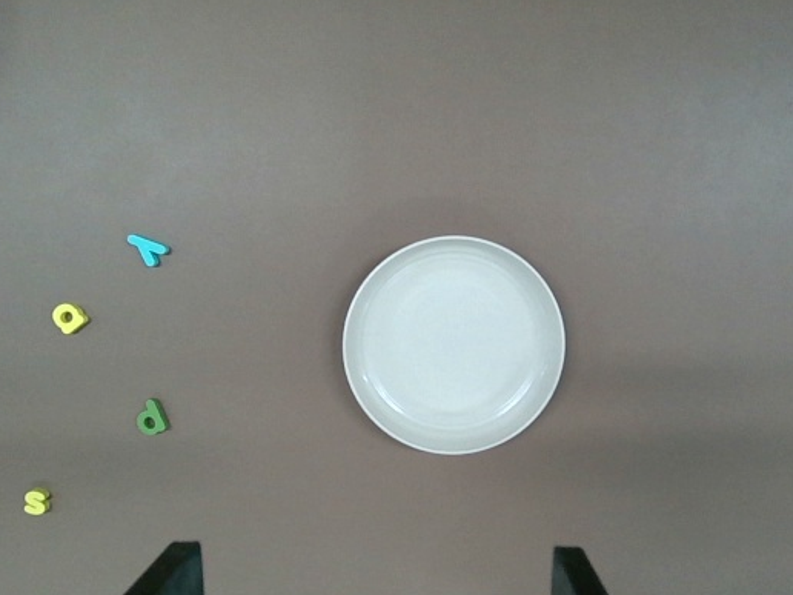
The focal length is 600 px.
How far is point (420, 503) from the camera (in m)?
0.584
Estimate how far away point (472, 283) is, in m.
0.539
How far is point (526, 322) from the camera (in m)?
0.545
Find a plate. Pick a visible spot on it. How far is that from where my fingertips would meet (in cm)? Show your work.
Where the fingertips would meet: pixel (382, 558), depth ≈ 16.4 cm
Plate: pixel (454, 331), depth ≈ 54.9 cm
Ahead = object depth - fingertip depth = 54.9 - 16.4 = 38.5 cm
Right of the fingertips ≈ 4.0 cm
Down from the fingertips ≈ -7.0 cm
Distance = √(ahead² + right² + down²) = √(38.5² + 4.0² + (-7.0)²) = 39.3 cm
